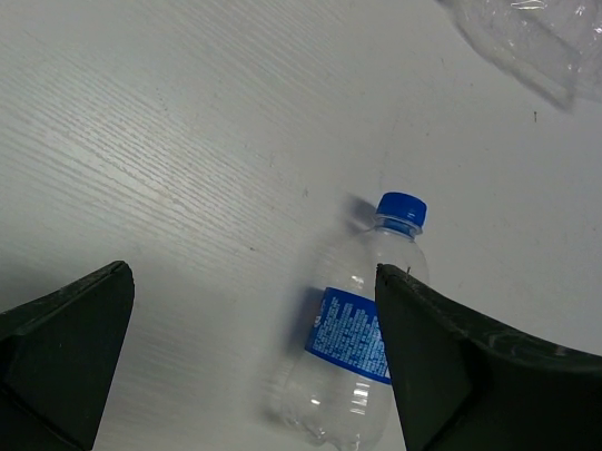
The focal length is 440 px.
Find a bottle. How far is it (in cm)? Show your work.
Location: (338, 398)
Edge pixels: (322, 444), (406, 195)
Size in pixels = √((406 − 322)² + (444 − 195)²) = 263 px
Physical size ≈ 15.8 cm
Distance from the camera = focal length × physical size / size in pixels = 440 × 15.8 / 263 = 26.4 cm
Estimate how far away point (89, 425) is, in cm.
11.4
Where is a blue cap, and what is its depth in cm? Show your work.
Location: (403, 206)
Edge pixels: (380, 199), (425, 217)
Size in pixels = √((425 − 380)² + (217 − 199)²) = 48 px
Physical size ≈ 2.9 cm
Distance from the camera = focal length × physical size / size in pixels = 440 × 2.9 / 48 = 26.6 cm
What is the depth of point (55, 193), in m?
0.218
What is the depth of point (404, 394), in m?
0.117
